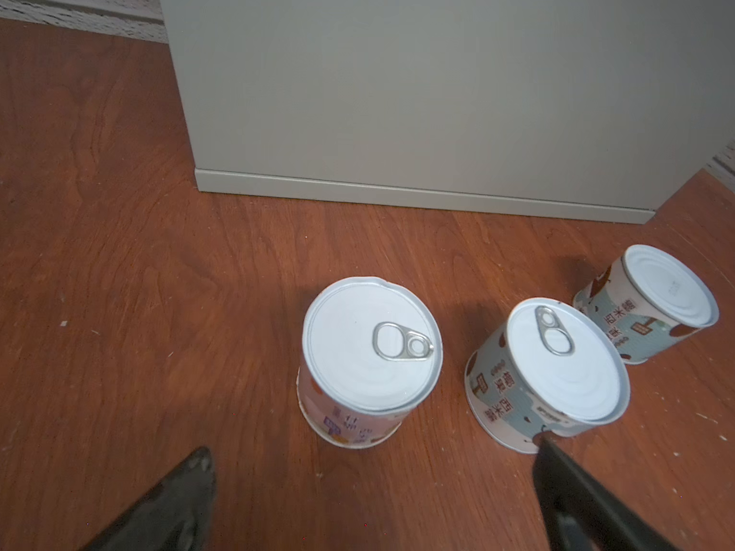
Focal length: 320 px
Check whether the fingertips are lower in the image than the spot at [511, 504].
no
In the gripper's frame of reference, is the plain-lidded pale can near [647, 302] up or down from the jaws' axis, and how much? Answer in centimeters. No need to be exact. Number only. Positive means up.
-4
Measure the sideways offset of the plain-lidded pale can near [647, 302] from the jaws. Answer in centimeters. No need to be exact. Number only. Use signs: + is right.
21
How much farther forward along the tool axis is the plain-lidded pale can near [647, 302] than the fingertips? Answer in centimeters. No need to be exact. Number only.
14
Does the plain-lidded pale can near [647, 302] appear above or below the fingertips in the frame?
above
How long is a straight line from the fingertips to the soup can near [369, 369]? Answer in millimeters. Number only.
67
